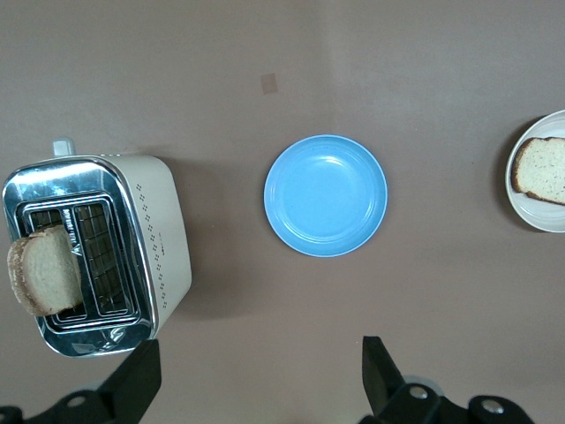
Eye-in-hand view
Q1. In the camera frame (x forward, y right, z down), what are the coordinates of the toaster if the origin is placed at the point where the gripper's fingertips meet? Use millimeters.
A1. (230, -187, -77)

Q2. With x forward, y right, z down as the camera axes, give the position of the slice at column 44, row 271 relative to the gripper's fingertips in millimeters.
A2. (222, -264, 1)

